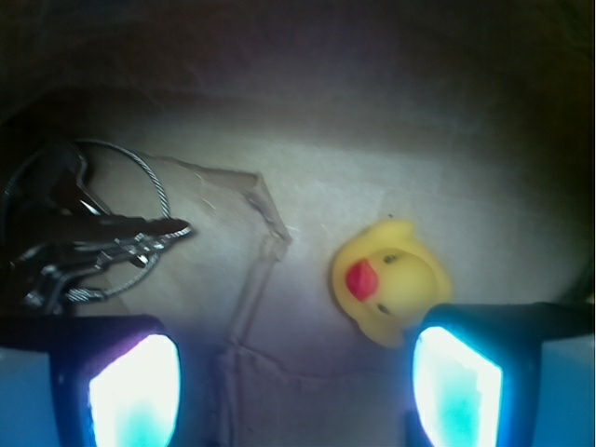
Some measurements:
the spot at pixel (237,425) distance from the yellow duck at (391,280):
64mm
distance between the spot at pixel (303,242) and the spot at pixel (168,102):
60mm
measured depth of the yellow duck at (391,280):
75mm
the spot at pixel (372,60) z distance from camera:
84mm
